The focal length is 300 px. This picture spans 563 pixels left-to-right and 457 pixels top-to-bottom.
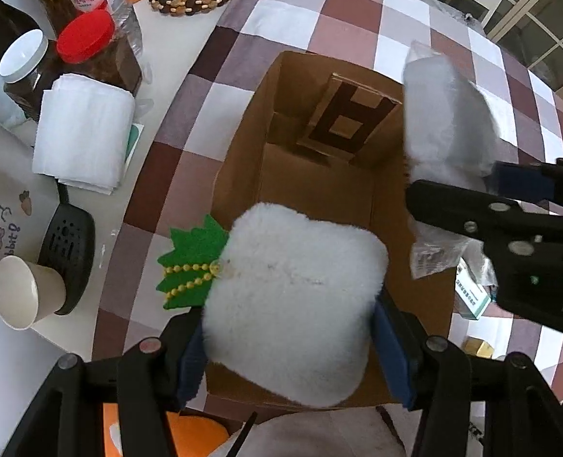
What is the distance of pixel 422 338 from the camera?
0.275 ft

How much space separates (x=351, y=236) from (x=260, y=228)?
0.037m

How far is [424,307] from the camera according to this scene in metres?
0.191

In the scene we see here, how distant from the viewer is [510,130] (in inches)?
14.61

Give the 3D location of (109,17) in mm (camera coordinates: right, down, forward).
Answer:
(-167, -194, 192)

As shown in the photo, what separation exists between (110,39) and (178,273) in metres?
0.237

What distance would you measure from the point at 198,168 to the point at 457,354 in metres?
0.279

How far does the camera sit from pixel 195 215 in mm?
285

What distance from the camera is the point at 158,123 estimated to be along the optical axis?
0.975 feet

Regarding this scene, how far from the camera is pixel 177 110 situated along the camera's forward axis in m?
0.299

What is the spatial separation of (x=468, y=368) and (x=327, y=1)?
1.610ft

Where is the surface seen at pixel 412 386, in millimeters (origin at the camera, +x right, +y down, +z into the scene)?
(35, 44, 68)

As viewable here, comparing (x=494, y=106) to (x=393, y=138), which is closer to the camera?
(x=393, y=138)

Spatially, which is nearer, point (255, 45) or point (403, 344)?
point (403, 344)

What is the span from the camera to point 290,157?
0.303 m

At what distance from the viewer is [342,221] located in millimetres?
300

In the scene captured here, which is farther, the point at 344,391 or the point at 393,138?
the point at 393,138

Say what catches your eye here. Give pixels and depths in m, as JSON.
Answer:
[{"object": "open brown cardboard box", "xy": [317, 181], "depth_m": 0.303}]
